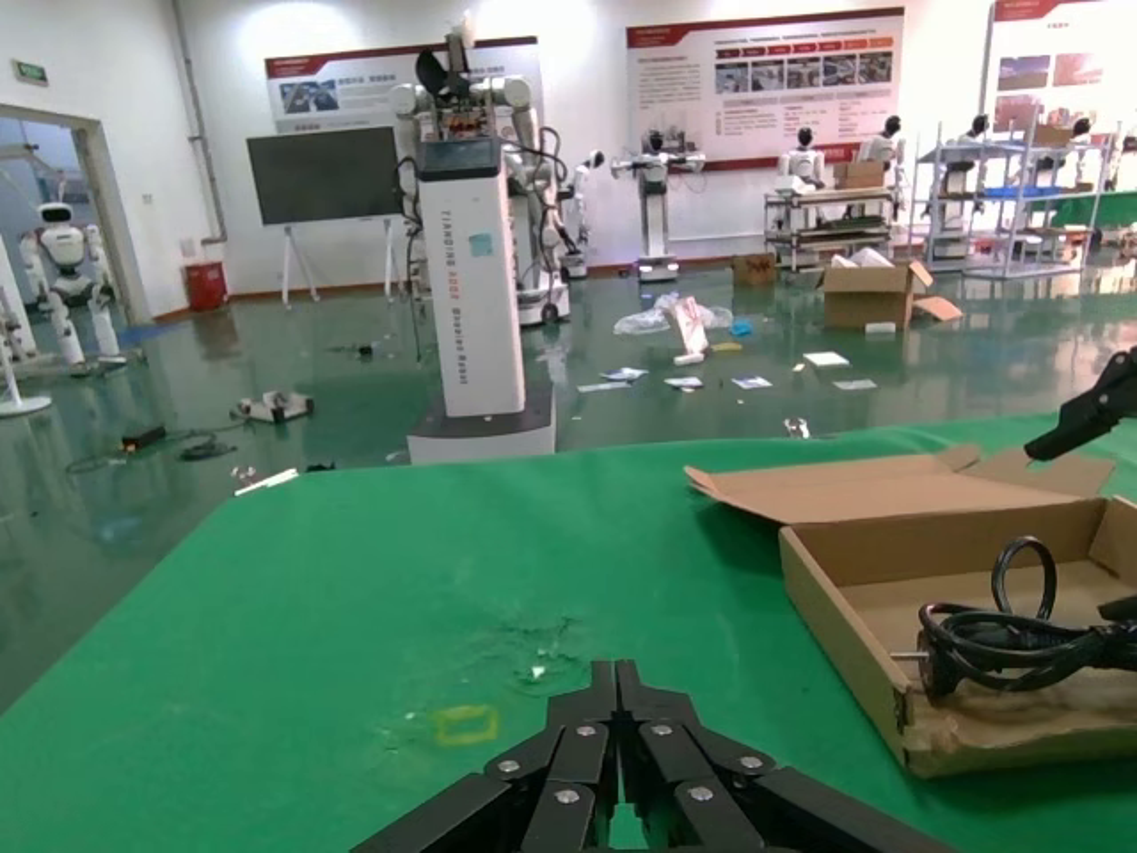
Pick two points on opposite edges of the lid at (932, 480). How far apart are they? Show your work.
Real size ~ 32.1 cm
Endpoints: (711, 497), (1111, 467)
Size in pixels = sqrt((1111 - 711)**2 + (497 - 467)**2) = 401 px
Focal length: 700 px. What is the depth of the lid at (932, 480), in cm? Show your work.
Distance = focal length * real size / size in pixels = 700 * 32.1 / 401 = 56.0 cm
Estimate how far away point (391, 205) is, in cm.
585.3
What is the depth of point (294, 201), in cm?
590.7
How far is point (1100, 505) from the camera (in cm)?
49.3
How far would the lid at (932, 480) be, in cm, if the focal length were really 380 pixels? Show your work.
Distance = focal length * real size / size in pixels = 380 * 32.1 / 401 = 30.4 cm
